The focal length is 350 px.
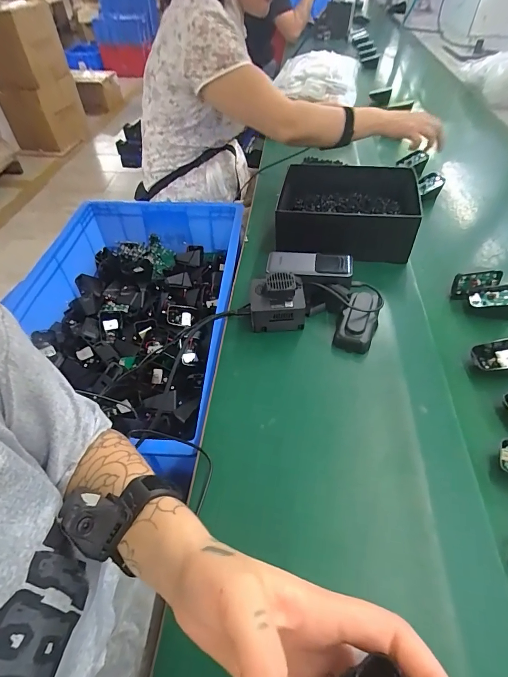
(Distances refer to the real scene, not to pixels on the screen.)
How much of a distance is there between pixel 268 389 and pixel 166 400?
23.1 centimetres

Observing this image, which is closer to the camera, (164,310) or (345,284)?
(345,284)

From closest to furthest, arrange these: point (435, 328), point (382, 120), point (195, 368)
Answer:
point (435, 328) → point (195, 368) → point (382, 120)

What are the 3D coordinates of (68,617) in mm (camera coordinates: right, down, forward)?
(-125, 188, 226)

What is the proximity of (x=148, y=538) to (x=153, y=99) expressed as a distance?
3.165 ft

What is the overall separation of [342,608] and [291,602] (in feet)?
0.084

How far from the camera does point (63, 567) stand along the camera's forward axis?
22.3 cm

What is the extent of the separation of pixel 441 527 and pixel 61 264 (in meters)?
0.831

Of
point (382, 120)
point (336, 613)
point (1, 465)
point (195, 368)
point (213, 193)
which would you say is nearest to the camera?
point (336, 613)

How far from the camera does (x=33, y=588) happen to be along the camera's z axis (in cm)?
19.8

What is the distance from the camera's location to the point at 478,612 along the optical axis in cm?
31.7

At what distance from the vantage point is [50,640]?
208mm

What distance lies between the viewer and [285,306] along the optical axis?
1.624ft

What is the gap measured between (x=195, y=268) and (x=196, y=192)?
0.251 meters

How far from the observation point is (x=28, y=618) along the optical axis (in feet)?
0.641

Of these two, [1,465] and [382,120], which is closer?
[1,465]

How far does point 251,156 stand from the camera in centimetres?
134.5

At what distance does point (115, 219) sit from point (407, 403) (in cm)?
81.5

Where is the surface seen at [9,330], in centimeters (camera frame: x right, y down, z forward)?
(-15.7, -0.5, 22.5)

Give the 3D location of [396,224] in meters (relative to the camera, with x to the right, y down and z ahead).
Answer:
(0.227, -0.180, 0.571)

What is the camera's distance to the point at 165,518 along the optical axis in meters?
0.236

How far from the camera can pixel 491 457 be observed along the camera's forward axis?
388 millimetres

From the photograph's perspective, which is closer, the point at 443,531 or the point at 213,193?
the point at 443,531
